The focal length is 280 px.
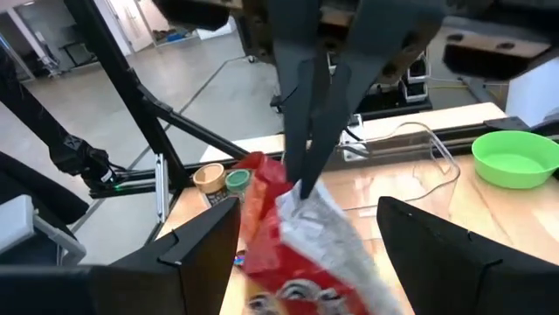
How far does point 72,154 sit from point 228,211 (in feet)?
2.414

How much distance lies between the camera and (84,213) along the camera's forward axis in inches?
51.62

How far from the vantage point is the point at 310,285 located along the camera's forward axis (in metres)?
0.090

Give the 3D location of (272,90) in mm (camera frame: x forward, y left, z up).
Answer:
(3267, 102, 797)

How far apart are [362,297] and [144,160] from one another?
279.0 cm

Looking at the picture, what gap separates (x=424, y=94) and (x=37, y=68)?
6141 millimetres

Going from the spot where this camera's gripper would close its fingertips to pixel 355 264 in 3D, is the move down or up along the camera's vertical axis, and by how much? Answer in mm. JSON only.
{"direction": "down", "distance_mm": 18}

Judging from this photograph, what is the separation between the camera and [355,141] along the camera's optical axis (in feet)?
2.037

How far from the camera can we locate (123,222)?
6.688 feet

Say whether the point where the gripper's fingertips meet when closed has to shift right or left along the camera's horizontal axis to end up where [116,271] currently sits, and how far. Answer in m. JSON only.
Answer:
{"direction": "left", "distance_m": 0.034}

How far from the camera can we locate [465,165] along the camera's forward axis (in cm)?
52.5

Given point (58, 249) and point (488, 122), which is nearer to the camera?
point (488, 122)

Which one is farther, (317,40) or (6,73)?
(6,73)

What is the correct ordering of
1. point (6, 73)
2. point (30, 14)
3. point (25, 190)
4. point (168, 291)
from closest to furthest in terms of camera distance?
point (168, 291) → point (6, 73) → point (25, 190) → point (30, 14)

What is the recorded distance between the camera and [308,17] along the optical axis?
0.102 m

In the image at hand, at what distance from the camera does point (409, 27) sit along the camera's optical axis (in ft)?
0.322

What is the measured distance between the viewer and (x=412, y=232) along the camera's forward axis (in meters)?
0.083

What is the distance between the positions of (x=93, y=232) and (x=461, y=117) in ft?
7.696

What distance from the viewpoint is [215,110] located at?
3.206 meters

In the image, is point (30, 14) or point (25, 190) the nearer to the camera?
point (25, 190)

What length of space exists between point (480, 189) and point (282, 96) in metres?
0.504

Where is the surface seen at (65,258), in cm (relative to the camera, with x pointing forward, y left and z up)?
(112.8, 87.3, -39.9)

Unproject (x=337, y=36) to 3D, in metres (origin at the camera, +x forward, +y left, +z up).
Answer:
(0.118, -0.024, 0.052)

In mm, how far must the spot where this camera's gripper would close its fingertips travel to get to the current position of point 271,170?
21

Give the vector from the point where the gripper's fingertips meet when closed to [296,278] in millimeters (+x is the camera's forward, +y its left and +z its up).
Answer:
(-19, 6, -20)

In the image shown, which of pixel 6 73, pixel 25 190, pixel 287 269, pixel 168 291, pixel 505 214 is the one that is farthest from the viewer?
pixel 25 190

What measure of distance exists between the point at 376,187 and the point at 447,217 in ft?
0.430
